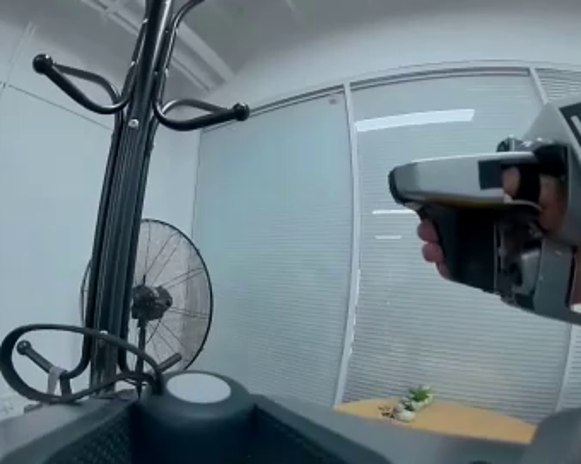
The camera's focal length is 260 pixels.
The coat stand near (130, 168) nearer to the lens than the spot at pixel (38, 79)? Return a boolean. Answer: True
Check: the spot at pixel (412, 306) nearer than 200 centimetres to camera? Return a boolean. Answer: True
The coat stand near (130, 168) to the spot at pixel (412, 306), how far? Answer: Estimated: 1309 millimetres.
